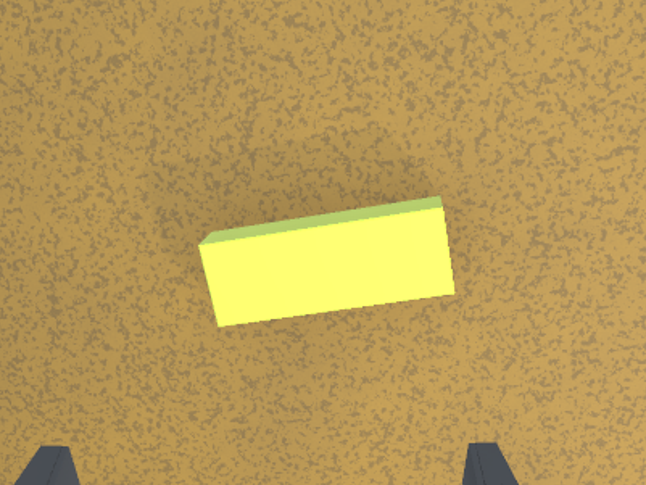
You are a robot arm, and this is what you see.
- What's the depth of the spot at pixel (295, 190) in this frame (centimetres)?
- Depth: 25.4 cm.
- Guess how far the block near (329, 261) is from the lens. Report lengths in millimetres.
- Estimated at 240 mm.
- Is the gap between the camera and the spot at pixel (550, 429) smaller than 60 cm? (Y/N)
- Y
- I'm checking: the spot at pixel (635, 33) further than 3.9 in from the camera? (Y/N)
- Y
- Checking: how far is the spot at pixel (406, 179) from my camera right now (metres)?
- 0.250 m from the camera.
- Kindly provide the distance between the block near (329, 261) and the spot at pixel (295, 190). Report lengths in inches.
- Around 1.2 in, point to point.
